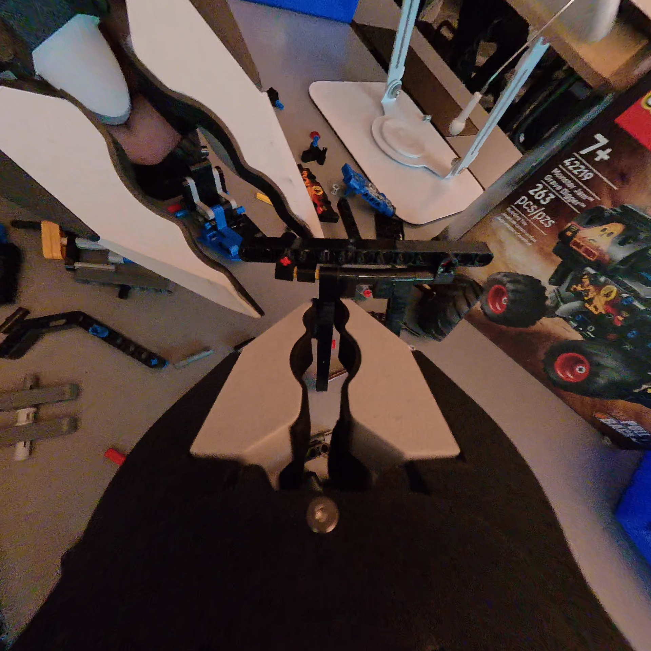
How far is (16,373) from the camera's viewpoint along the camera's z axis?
0.482 feet

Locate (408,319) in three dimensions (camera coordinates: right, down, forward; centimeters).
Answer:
(7.5, -0.6, 24.6)

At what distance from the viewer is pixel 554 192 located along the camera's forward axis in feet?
0.54

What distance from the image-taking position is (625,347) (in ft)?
0.65

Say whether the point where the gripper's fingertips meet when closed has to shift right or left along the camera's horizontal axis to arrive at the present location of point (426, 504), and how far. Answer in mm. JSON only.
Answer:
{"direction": "right", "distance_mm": 18}

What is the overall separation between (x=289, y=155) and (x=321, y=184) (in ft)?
0.60

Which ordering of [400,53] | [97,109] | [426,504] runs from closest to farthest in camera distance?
[426,504]
[97,109]
[400,53]

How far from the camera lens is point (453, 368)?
0.792 ft

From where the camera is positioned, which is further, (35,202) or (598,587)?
(598,587)

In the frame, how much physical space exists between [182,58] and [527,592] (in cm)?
15.5

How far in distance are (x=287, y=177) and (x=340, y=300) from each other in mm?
55

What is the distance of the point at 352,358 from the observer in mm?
100

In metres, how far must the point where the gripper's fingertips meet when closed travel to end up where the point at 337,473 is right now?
0.11

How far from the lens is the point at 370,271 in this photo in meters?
0.11

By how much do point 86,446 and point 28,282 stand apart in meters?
0.10

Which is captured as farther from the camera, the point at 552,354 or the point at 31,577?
the point at 552,354

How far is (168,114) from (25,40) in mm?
39

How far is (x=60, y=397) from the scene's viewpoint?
0.14 metres

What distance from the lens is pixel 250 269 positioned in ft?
0.71

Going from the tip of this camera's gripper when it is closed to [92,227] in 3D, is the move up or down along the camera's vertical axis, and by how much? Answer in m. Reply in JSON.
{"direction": "up", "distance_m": 0.018}

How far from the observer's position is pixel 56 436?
0.14 metres

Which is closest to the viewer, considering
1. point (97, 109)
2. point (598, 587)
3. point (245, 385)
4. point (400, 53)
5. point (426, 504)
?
point (426, 504)

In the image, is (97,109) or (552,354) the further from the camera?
(552,354)

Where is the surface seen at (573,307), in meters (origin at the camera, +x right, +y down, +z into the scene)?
(0.182, -0.014, 0.200)

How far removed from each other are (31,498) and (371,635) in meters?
0.18

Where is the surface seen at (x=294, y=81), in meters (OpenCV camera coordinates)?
(-0.037, -0.294, 0.329)

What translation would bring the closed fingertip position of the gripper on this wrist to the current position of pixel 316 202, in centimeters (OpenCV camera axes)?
(-0.9, -10.0, 10.3)
